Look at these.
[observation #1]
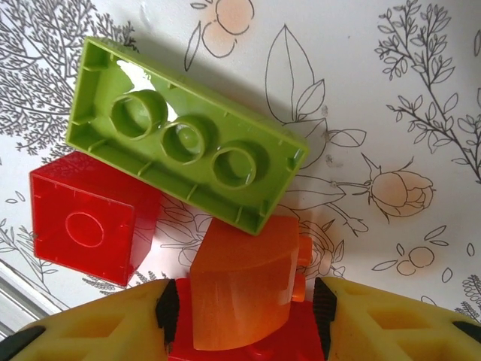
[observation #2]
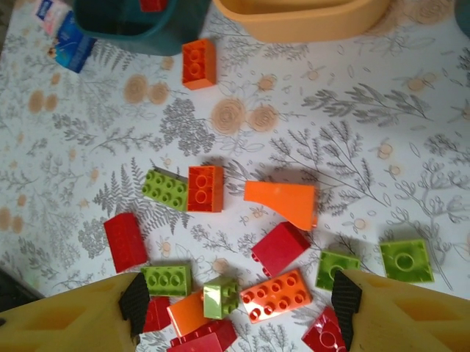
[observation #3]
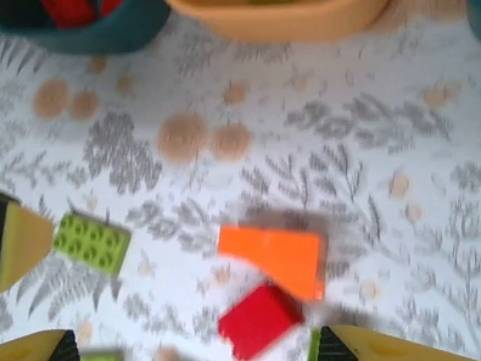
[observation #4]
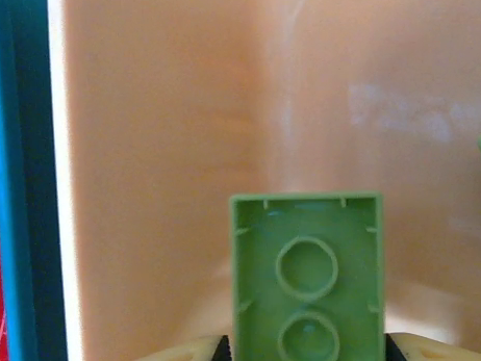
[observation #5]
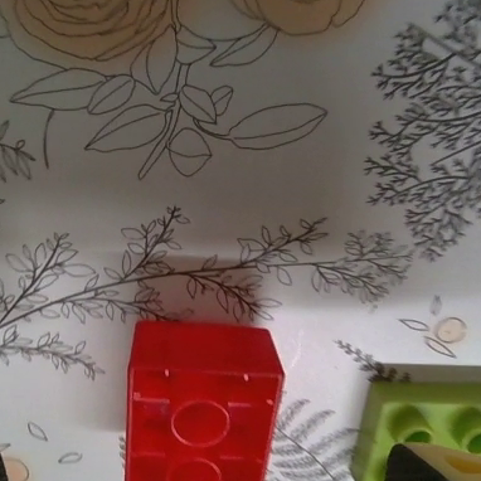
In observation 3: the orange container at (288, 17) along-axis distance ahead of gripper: 9 inches.
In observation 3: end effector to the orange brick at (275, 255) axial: 7 inches.
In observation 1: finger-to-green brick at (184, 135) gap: 2 inches.
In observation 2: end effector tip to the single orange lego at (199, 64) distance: 11 inches.
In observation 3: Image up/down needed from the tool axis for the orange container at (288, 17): Up.
